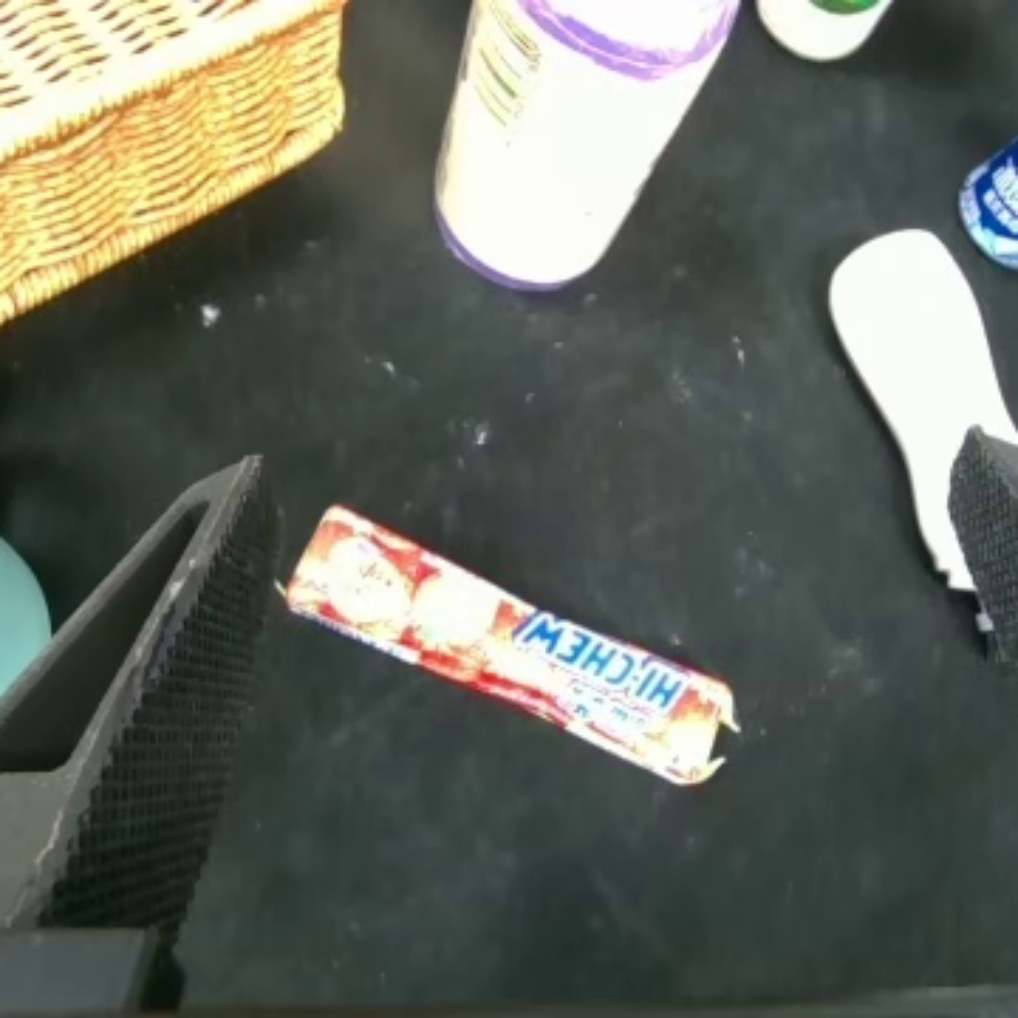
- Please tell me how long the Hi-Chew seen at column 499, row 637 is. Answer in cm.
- around 12.6 centimeters
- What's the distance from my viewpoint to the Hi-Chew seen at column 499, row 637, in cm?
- around 24.8 centimeters
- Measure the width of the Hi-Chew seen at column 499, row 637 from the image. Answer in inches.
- around 1.1 inches
